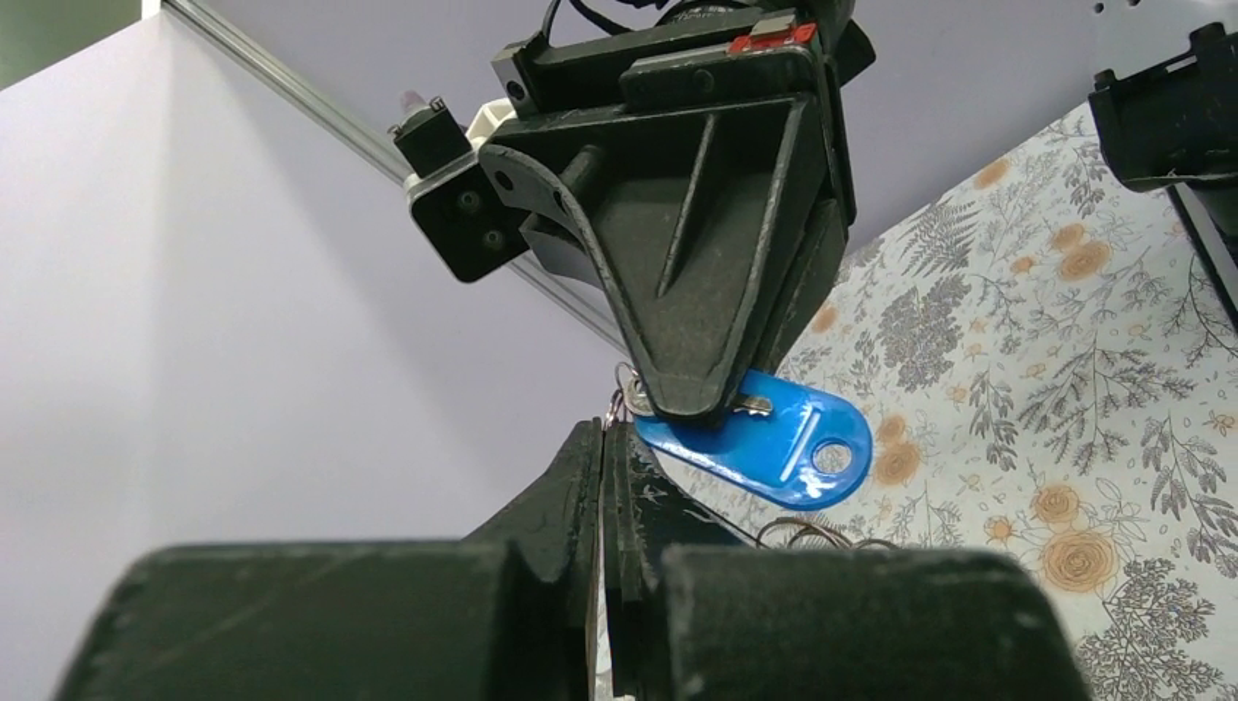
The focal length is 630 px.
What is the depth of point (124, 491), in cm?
63.3
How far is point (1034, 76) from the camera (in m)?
0.644
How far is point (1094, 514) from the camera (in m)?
0.377
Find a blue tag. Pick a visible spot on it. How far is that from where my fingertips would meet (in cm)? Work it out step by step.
Where the fingertips would meet: pixel (612, 436), depth ≈ 14.9 cm
Blue tag: pixel (758, 451), depth ≈ 11.2 cm
Ahead = object depth − fingertip depth = 11.2 − 14.9 = -3.7 cm
Right of the fingertips ≈ 2.6 cm
Down from the fingertips ≈ -0.2 cm
Straight-line distance = √(ahead² + right² + down²) = √((-3.7)² + 2.6² + (-0.2)²) = 4.5 cm
